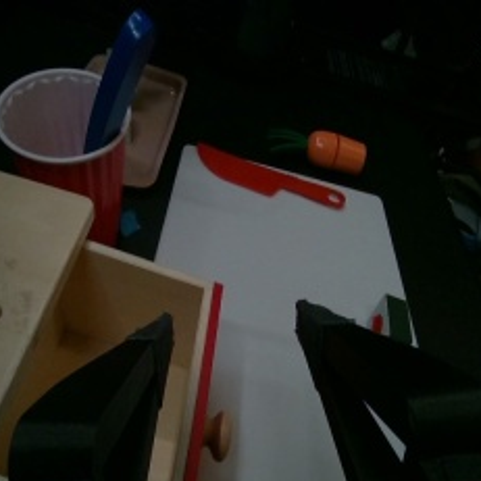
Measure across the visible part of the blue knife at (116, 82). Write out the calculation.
Physical span ≈ 2.0 cm
Edge pixels: (102, 77), (133, 89)
Apparent span = √((133 - 102)² + (89 - 77)²) = 33 px
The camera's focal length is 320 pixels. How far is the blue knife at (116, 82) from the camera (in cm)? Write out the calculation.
Depth = focal length × physical span / apparent span = 320 × 2.0 / 33 = 19.4 cm
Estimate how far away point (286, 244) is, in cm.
35.3
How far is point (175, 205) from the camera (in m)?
0.359
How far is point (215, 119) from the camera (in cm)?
46.0
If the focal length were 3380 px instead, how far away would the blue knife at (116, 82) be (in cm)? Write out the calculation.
Depth = focal length × physical span / apparent span = 3380 × 2.0 / 33 = 204.8 cm
